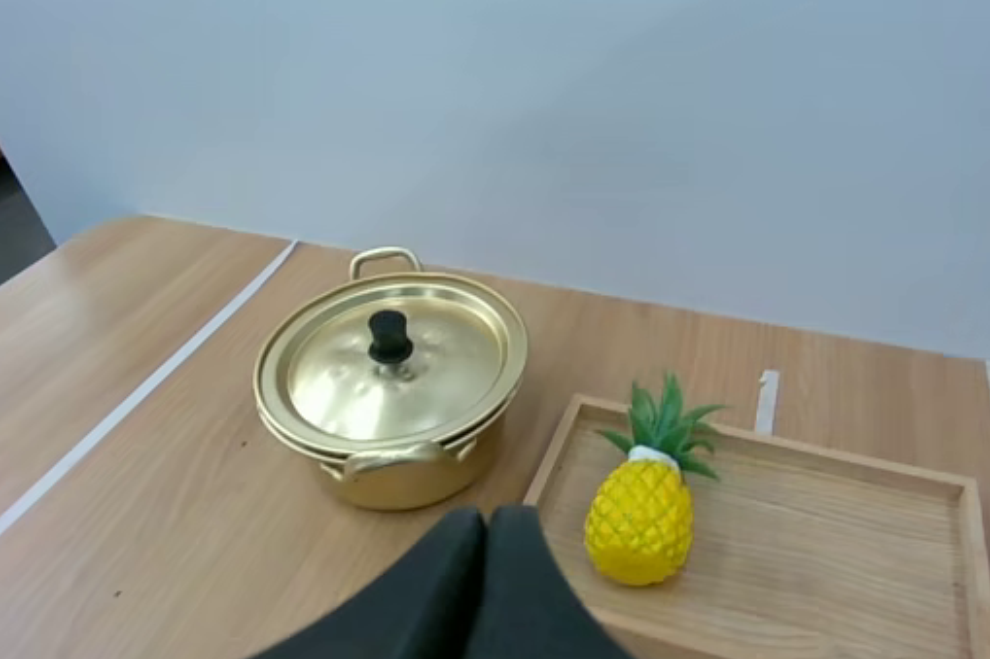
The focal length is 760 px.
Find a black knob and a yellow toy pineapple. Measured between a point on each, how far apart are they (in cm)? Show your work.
Black knob: at (389, 335), depth ~ 45.4 cm
Yellow toy pineapple: at (640, 512), depth ~ 39.2 cm
Difference in the image plane ~ 17.2 cm
Depth difference = 45.4 - 39.2 = 6.2 cm
Straight-line distance = sqrt(difference in the image plane**2 + depth difference**2) = sqrt(17.2**2 + 6.2**2) = 18.3 cm
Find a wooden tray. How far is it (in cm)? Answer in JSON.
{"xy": [864, 588], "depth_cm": 42.0}
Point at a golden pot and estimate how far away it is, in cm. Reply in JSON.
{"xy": [389, 389], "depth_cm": 45.1}
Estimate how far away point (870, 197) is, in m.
0.528
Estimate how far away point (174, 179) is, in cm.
71.8
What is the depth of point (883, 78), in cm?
47.6
